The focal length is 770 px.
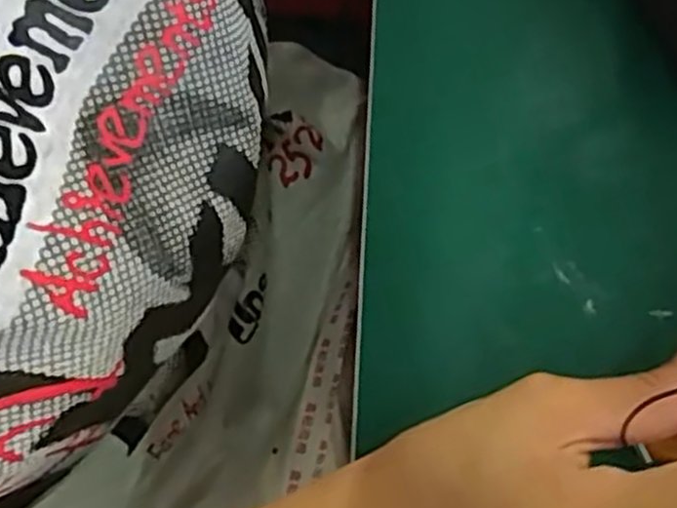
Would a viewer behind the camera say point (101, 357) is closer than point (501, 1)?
Yes

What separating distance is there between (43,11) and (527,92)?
16.3 centimetres

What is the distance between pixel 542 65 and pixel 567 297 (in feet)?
0.283

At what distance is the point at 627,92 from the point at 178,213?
0.520ft

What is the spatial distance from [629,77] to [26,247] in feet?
0.649

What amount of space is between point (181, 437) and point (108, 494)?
42 millimetres

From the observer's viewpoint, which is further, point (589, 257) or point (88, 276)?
point (589, 257)

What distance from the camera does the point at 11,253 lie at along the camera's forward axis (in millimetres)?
192

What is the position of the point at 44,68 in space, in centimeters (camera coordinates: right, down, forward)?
(-7.4, -4.8, 20.4)

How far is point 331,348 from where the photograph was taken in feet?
1.418

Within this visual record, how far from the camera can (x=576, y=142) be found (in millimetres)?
267

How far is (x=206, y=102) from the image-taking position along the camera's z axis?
23.6cm

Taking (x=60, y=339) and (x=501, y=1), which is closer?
(x=60, y=339)

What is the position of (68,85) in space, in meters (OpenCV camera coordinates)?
(-0.070, -0.045, 0.209)

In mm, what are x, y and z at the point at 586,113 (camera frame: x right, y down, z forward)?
(90, -51, 266)

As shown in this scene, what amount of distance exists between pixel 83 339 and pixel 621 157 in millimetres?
180

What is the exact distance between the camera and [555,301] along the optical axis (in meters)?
0.259

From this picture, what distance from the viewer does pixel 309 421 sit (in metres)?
0.427

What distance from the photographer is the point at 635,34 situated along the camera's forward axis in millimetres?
258

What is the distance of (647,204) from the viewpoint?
10.19 inches

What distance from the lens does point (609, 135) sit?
10.32 inches
